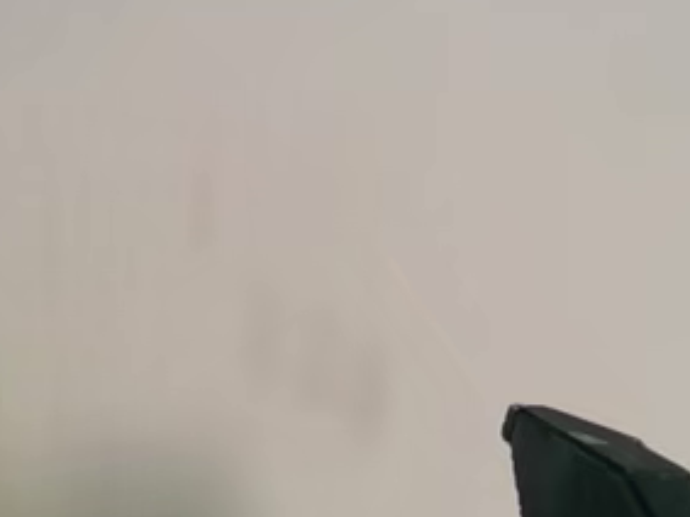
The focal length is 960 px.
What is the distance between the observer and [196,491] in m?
0.179

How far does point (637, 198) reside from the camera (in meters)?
0.223

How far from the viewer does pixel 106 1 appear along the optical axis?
0.234 meters

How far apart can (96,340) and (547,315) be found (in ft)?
0.304

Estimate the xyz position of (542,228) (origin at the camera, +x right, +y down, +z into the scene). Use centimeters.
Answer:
(4.1, -0.6, 21.7)

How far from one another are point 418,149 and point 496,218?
23mm

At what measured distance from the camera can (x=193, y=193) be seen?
211 mm

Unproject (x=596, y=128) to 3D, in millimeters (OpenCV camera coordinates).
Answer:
(54, -28, 231)

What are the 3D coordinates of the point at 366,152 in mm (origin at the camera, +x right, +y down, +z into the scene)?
(4, -23, 221)

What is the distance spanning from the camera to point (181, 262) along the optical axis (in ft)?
0.664

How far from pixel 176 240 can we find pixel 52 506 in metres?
0.063

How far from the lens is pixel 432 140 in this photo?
22.5 centimetres

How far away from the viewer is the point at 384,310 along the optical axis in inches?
8.01

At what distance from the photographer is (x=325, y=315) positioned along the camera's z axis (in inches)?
7.92

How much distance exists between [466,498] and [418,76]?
0.099 m

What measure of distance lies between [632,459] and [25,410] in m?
0.120

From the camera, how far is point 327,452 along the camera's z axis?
0.187m
